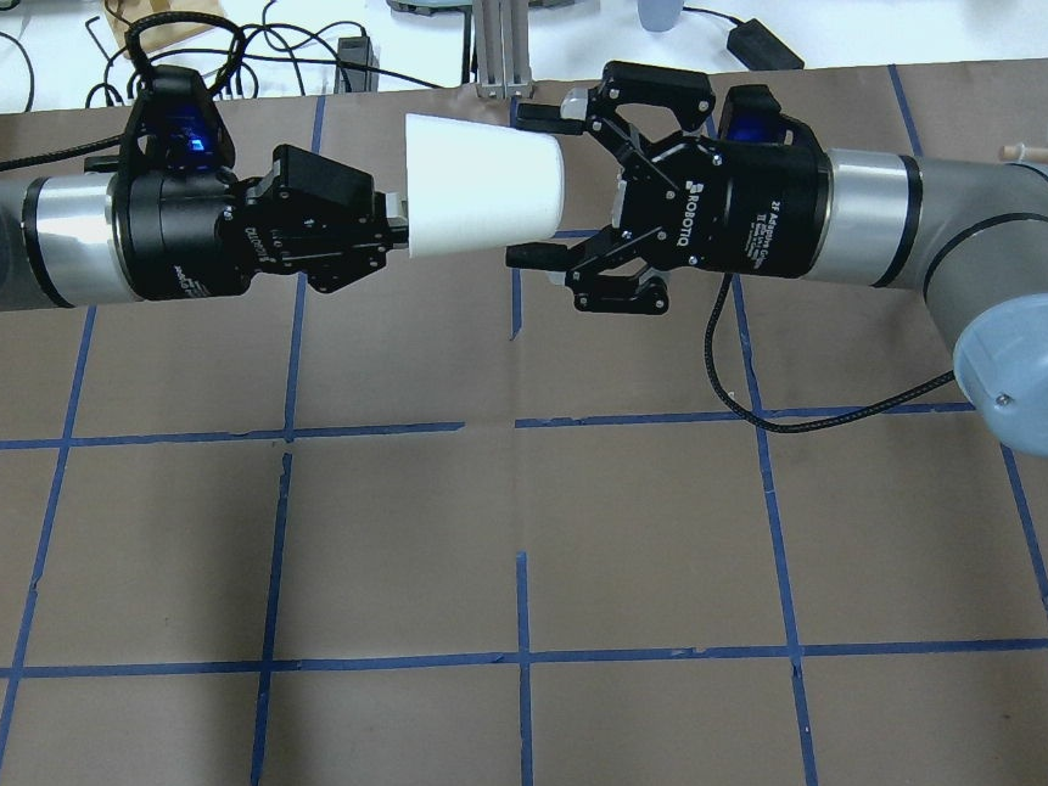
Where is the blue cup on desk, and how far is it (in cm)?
(657, 16), 118.8 cm
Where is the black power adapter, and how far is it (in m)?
(749, 40), 1.168 m
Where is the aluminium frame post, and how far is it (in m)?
(502, 26), 0.970 m
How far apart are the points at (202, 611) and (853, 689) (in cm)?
61.1
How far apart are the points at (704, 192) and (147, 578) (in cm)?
64.3
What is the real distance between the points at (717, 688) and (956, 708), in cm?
20.6
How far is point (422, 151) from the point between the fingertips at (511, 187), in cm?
7.4
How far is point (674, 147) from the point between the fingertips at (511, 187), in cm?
9.6
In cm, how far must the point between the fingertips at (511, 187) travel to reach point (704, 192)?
11.1
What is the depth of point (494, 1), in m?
0.944
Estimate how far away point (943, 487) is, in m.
0.832
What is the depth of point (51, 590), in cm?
83.6
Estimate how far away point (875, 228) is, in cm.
46.3
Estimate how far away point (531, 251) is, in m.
0.528
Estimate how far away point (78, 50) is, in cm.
125.5
